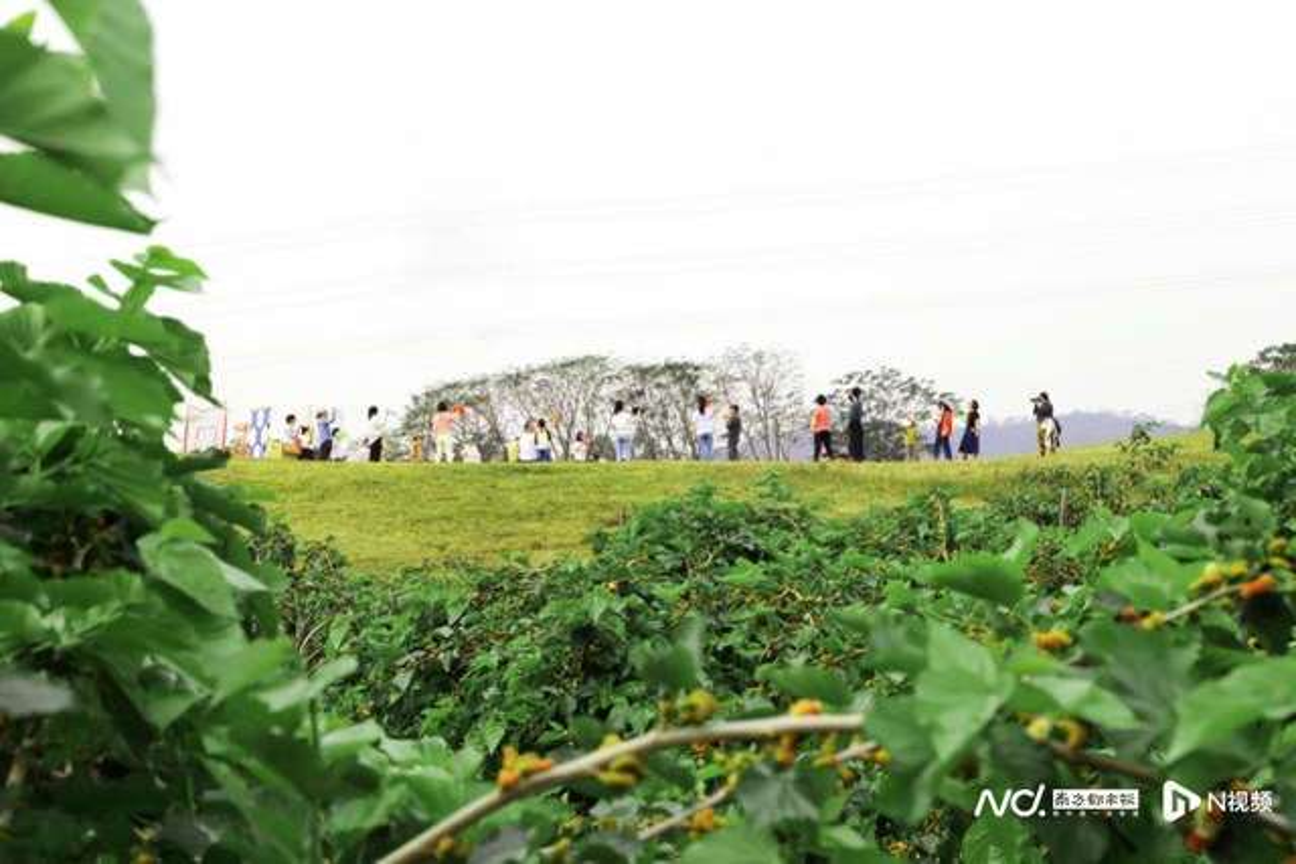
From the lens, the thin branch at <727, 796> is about 112.1 cm away.
